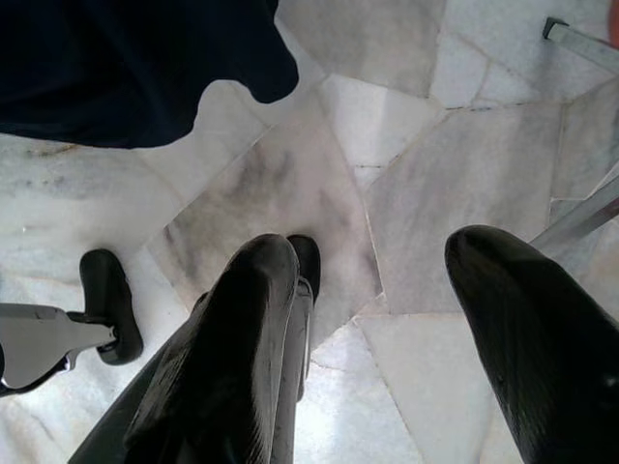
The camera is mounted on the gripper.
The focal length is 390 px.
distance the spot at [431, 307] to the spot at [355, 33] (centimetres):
46
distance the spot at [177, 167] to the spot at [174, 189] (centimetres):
4
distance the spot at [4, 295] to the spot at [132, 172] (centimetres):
32
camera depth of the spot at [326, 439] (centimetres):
68
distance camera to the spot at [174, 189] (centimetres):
64
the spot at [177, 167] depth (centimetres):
64
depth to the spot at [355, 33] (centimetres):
61
